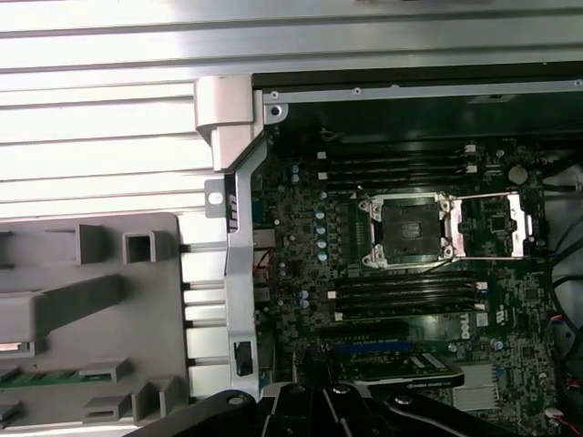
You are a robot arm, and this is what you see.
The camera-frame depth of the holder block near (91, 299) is 31.9 centimeters.
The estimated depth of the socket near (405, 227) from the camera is 36.3 centimeters.
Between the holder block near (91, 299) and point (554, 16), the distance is 55.6 centimeters.
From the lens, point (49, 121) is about 38.1 centimeters away.
